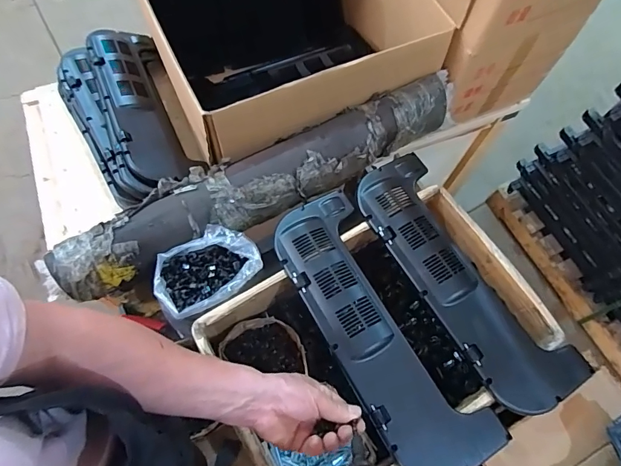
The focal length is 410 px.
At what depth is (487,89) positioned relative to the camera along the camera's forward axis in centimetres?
98.6

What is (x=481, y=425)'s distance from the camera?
59.6 centimetres

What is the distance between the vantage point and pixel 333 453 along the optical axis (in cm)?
68.0

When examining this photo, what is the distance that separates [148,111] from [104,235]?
0.366 metres

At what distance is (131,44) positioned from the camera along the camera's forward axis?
3.328 feet

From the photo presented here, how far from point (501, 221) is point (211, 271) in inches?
54.17

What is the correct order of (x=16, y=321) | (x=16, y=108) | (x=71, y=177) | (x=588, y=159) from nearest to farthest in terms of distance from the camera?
(x=16, y=321)
(x=71, y=177)
(x=588, y=159)
(x=16, y=108)

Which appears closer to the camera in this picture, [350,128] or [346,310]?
[346,310]

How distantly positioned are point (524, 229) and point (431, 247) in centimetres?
112.5

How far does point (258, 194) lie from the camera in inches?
28.93

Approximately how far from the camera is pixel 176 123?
1.028 metres

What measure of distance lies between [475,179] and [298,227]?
1715 millimetres

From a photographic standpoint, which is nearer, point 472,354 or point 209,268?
point 472,354

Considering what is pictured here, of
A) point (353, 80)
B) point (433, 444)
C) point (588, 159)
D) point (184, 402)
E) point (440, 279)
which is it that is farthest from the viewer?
point (588, 159)

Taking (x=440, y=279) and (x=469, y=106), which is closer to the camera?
(x=440, y=279)

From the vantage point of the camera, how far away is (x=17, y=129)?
1.717 meters

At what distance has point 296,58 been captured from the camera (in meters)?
1.045

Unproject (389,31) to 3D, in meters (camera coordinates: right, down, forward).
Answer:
(0.222, -0.564, 1.132)

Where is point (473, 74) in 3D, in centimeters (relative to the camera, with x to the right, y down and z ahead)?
(35.5, -34.6, 88.5)

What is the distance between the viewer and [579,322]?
59.95 inches

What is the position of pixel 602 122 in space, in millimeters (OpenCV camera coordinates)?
(853, -324, 1185)

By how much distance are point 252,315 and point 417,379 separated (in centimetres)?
30.3

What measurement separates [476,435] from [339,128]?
0.578 meters
